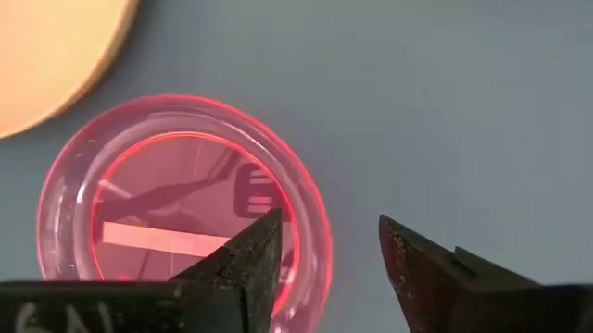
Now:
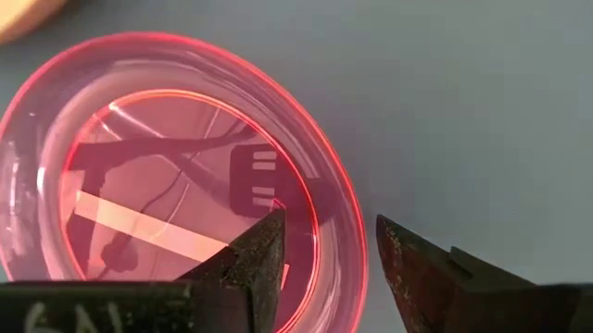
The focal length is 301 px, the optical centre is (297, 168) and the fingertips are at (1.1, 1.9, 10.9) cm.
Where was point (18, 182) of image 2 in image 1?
[62, 211]
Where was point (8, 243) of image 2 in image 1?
[53, 264]
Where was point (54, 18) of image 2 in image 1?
[86, 95]
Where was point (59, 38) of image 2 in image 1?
[92, 107]
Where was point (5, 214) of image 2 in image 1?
[50, 239]
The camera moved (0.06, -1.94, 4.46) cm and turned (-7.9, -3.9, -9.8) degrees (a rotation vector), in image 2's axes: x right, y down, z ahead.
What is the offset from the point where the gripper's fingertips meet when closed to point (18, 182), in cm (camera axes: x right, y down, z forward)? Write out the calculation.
Match in image 1: (62, 211)
Lens distortion: small
With the camera's turn undone = (62, 211) rotated by (7.9, 3.9, 9.8) degrees = (93, 132)
Shift in x = 93 - 18 = 75 px
Pixels from centre = 93 - 297 = -204 px
Depth = (focal length · move right - pixels from centre · move ahead) / shift = (301 · 0.06 - (-204) · 4.46) / 75 = (18.06 - (-909.84)) / 75 = 927.9 / 75 = 12.4 cm
Right of the camera = (x - centre x) · depth / focal length = (18 - 297) · 12.4 / 301 = -11.5 cm
Down from the camera = (y - centre y) · depth / focal length = (182 - 168) · 12.4 / 301 = 0.6 cm
From the fingertips = (right, down, depth) - fingertips = (-11.5, 0.6, 12.4) - (1.1, 1.9, 10.9) = (-12.6, -1.3, 1.5) cm
Is that point where the fingertips would close? no
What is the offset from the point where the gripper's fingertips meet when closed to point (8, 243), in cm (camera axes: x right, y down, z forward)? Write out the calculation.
Match in image 1: (53, 264)
Lens distortion: small
With the camera's turn undone = (53, 264) rotated by (7.9, 3.9, 9.8) degrees = (82, 179)
Shift in x = 82 - 8 = 74 px
Pixels from centre = 82 - 297 = -215 px
Depth = (focal length · move right - pixels from centre · move ahead) / shift = (301 · 0.06 - (-215) · 4.46) / 74 = (18.06 - (-958.9)) / 74 = 976.96 / 74 = 13.2 cm
Right of the camera = (x - centre x) · depth / focal length = (8 - 297) · 13.2 / 301 = -12.7 cm
Down from the camera = (y - centre y) · depth / focal length = (243 - 168) · 13.2 / 301 = 3.3 cm
From the fingertips = (right, down, depth) - fingertips = (-12.7, 3.3, 13.2) - (1.1, 1.9, 10.9) = (-13.8, 1.4, 2.3) cm
Is that point where the fingertips would close? no
